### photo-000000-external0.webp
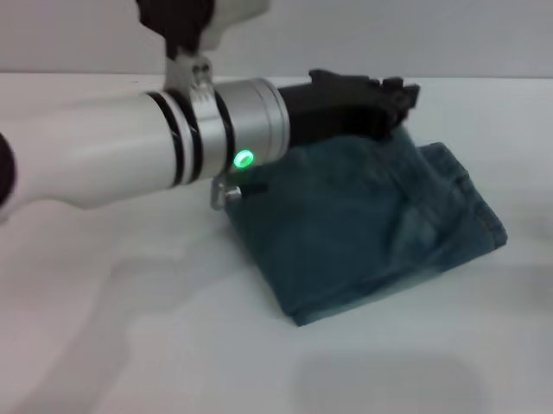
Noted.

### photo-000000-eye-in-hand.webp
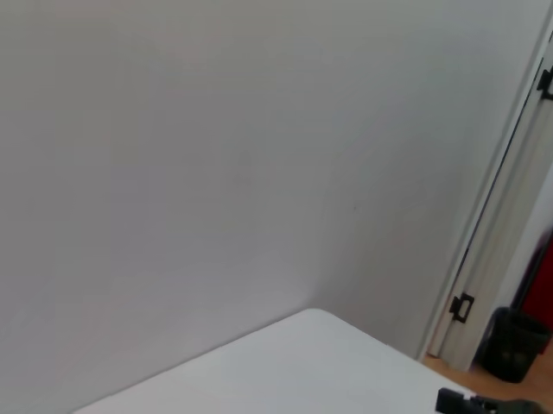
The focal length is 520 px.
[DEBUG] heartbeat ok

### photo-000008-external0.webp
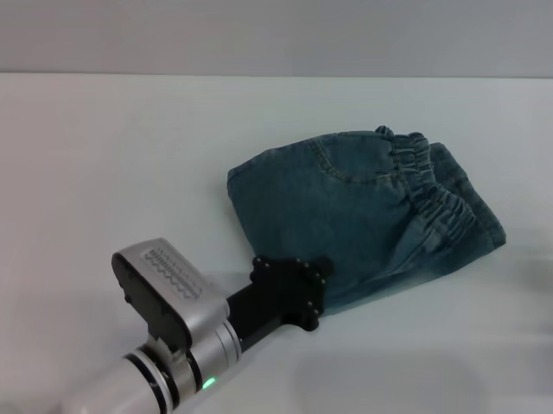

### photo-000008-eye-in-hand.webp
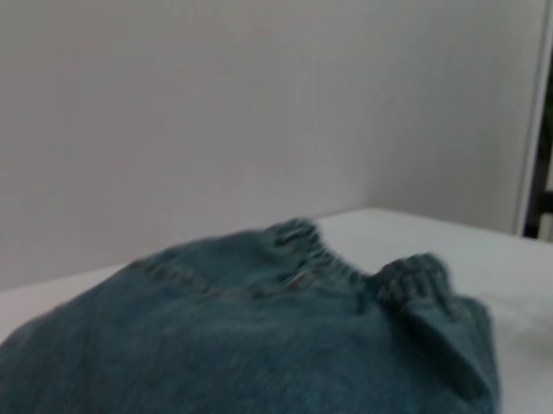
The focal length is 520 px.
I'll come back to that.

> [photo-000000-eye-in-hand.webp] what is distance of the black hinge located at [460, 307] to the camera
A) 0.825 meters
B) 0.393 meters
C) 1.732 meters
C) 1.732 meters
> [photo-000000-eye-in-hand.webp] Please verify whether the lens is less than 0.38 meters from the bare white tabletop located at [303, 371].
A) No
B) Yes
A) No
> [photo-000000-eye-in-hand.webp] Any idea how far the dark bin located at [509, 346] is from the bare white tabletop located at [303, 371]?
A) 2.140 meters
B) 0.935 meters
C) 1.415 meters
C) 1.415 meters
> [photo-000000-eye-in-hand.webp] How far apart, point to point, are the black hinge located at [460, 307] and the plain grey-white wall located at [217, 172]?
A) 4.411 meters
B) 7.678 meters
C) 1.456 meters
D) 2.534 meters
C) 1.456 meters
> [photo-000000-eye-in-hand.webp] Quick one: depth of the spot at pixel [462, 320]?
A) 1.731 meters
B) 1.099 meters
A) 1.731 meters
